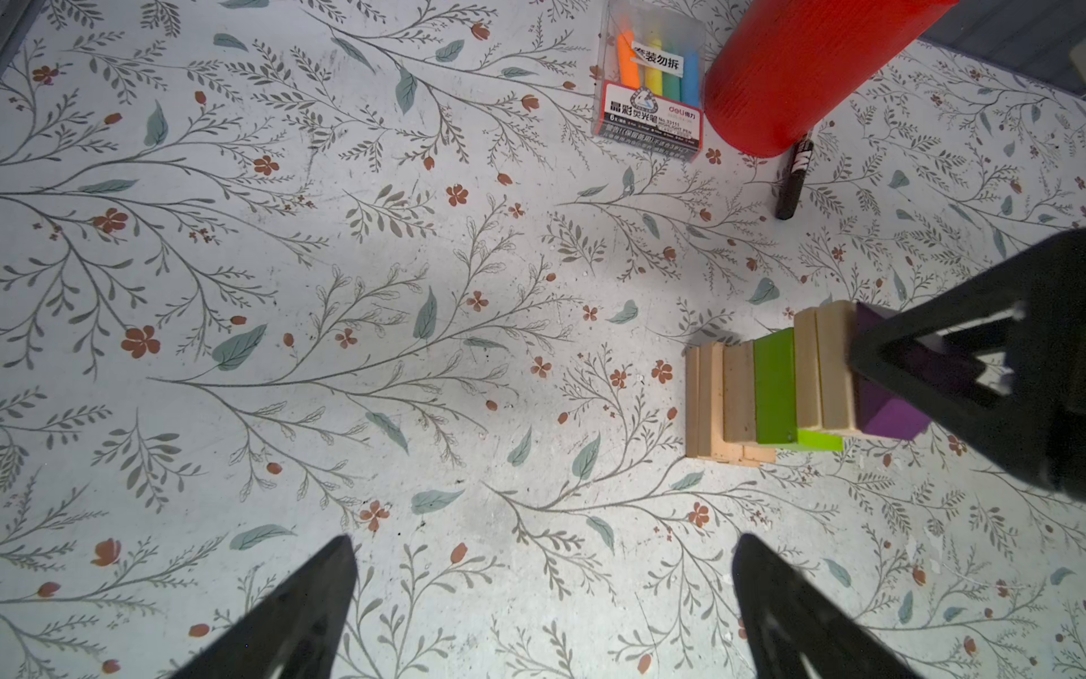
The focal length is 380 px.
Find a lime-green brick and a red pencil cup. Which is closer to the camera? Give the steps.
Lime-green brick: pixel (775, 347), depth: about 22.4 cm
Red pencil cup: pixel (805, 50), depth: about 27.7 cm
Comparison: 22.4 < 27.7
Closer: lime-green brick
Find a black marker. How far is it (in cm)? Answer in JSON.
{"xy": [805, 147], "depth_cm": 35.5}
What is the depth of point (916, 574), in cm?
29.3
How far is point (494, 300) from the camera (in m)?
0.274
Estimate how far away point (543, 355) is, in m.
0.271
